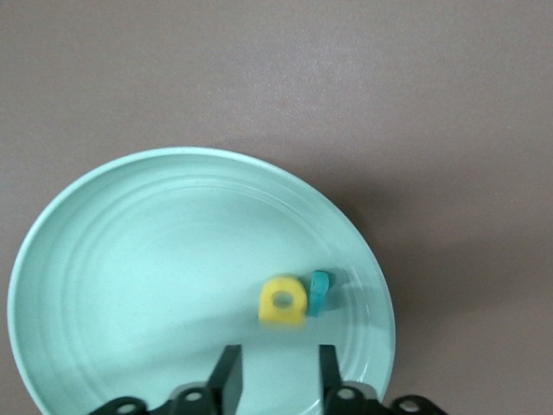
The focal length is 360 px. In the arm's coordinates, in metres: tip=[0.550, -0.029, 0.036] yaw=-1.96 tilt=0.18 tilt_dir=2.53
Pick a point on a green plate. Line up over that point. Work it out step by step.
Green plate: pixel (141, 253)
Spot straight below the gripper: (285, 324)
Offset right in the image: about -0.075 m
Offset up in the image: about 0.041 m
Image right, in the arm's axes = (cos(yaw), sin(yaw)) = (cos(-1.96), sin(-1.96)) = (-0.379, -0.925)
Image up, in the arm's axes = (-sin(yaw), cos(yaw)) = (0.925, -0.379)
Move = offset right * image right + offset up * image up = -0.075 * (-0.379, -0.925) + 0.041 * (0.925, -0.379) = (0.066, 0.054) m
Goal = tip + move = (0.550, -0.029) + (0.066, 0.054) = (0.616, 0.025) m
Length of the move = sqrt(0.066^2 + 0.054^2) = 0.085 m
Lined up to begin with (within 0.02 m)? 0.085 >= 0.02, so no
